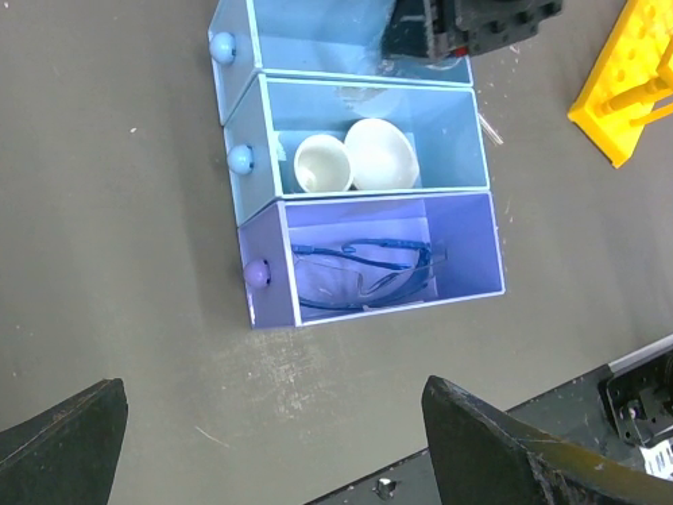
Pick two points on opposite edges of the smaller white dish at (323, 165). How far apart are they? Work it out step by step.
Actual size ≈ 3.9 cm
Opposite edges: (294, 163), (349, 163)
Size in pixels = 349 - 294 = 55 px
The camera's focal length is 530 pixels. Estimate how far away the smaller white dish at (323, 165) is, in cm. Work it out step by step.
Depth = focal length · actual size / size in pixels = 530 · 3.9 / 55 = 37.6 cm
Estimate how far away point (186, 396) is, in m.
0.36
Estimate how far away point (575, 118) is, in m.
0.51
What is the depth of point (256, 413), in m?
0.37
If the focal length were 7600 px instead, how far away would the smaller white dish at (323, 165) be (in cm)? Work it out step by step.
Depth = focal length · actual size / size in pixels = 7600 · 3.9 / 55 = 538.9 cm
